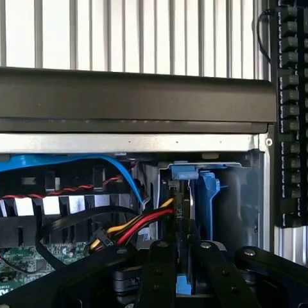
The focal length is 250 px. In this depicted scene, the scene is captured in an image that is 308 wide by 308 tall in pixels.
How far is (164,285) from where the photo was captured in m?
0.075

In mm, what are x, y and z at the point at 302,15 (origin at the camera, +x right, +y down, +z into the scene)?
(191, -177, 317)

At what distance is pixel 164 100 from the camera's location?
150 mm

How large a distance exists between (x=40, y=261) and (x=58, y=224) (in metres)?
0.116

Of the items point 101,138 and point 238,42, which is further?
point 238,42

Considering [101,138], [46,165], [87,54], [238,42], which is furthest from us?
[238,42]

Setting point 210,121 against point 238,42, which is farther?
point 238,42

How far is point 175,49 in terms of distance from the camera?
1.084 feet

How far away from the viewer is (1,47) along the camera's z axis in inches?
11.63

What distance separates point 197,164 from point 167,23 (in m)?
0.238

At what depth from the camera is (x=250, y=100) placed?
16.0 centimetres

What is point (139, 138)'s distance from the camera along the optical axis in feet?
0.484

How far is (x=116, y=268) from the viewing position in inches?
3.76

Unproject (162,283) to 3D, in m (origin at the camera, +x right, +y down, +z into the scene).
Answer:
(0.003, 0.039, 0.076)

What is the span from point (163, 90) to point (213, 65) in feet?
0.713

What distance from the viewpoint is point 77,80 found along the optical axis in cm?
14.3

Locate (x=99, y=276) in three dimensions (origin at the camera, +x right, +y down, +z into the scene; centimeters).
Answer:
(-1.9, 4.4, 8.9)

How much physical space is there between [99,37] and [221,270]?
1.012 feet

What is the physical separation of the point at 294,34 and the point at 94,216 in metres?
0.327

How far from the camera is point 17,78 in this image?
13.8cm

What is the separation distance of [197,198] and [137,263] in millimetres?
119

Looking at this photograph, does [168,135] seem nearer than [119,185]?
Yes

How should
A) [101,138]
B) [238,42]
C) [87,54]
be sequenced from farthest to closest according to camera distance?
[238,42], [87,54], [101,138]
